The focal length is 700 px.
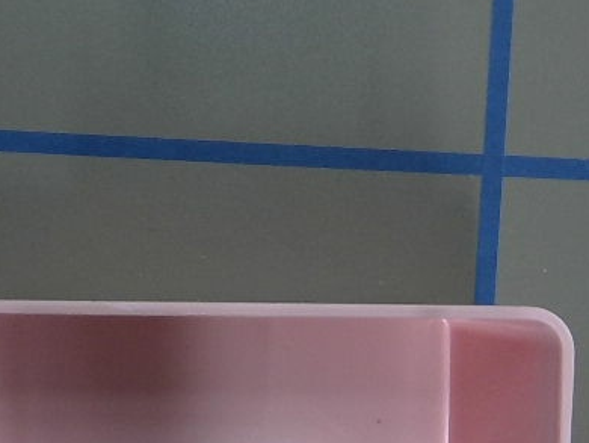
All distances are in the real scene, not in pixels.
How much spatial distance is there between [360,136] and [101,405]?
0.578ft

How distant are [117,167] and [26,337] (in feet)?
0.297

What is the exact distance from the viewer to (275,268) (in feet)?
1.087

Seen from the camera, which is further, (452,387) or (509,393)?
(452,387)

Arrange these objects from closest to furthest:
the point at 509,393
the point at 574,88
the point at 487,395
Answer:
the point at 509,393 < the point at 487,395 < the point at 574,88

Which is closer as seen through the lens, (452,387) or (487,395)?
(487,395)

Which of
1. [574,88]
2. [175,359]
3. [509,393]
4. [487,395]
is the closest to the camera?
[509,393]

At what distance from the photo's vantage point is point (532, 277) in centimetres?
34.0

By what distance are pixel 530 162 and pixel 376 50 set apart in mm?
91

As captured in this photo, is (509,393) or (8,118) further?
(8,118)

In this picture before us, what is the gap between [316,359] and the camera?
0.329 meters

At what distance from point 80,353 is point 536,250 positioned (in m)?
0.222

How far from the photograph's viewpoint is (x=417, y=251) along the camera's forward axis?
33.7 centimetres

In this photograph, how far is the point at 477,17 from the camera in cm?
34.3

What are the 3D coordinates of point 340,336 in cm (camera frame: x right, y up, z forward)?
(2.2, -5.4, 33.0)

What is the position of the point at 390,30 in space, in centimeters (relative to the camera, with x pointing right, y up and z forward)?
(4.5, 9.0, 33.9)

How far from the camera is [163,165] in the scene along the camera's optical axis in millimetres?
329

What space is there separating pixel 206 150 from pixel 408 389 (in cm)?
14.9

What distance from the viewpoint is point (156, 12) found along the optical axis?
332mm

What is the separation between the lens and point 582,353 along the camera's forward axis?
34.1 cm

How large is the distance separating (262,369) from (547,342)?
13.4 cm

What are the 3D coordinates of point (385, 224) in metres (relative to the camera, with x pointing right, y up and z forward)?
(0.043, -0.002, 0.336)

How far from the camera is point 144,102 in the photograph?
330 millimetres
